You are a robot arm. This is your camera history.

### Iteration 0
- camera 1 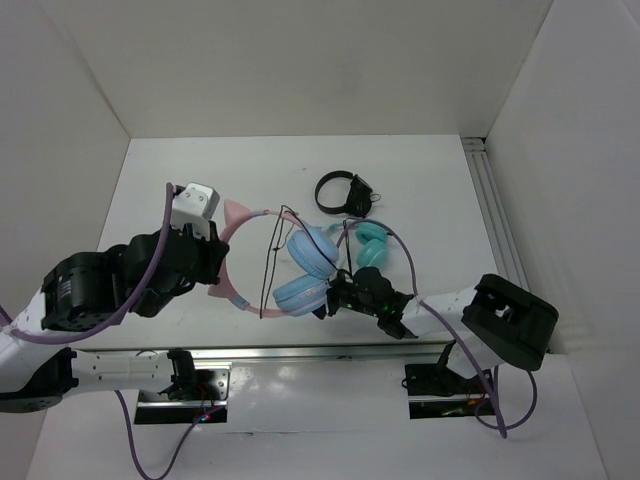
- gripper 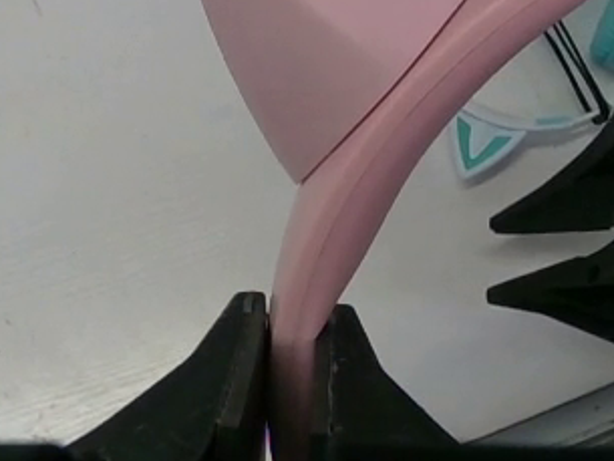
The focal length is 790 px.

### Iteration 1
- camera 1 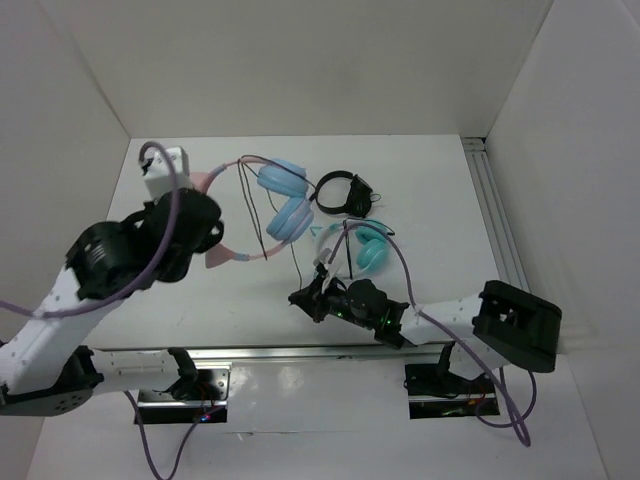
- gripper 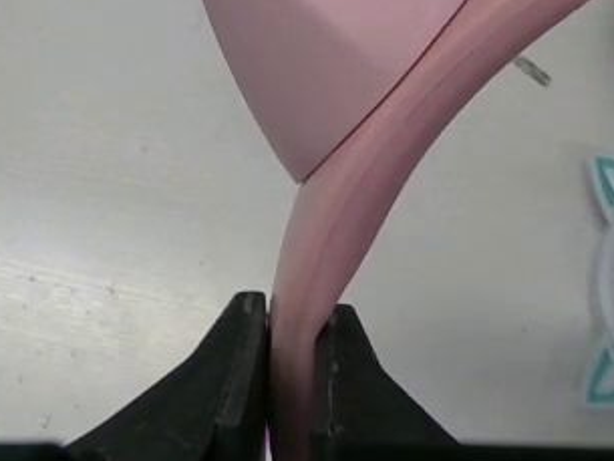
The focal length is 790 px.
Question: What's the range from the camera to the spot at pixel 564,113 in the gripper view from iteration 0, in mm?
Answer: 539 millimeters

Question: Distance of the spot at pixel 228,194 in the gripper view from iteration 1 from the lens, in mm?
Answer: 528 millimeters

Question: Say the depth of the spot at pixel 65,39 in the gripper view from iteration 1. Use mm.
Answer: 544 millimeters

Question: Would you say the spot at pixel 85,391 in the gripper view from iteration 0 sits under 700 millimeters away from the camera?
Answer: yes

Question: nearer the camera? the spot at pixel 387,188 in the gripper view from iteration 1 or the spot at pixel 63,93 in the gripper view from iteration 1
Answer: the spot at pixel 387,188 in the gripper view from iteration 1

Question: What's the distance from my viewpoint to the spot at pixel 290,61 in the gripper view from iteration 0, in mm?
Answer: 116 millimeters

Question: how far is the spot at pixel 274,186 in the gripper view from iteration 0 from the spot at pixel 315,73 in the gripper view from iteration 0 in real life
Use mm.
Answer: 414 millimeters

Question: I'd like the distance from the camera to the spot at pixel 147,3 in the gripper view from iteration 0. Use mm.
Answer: 556 millimeters

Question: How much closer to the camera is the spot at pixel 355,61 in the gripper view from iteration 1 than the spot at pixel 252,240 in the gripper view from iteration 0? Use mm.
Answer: 410 millimeters

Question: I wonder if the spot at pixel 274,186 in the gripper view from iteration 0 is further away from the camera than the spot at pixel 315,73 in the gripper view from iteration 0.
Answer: yes

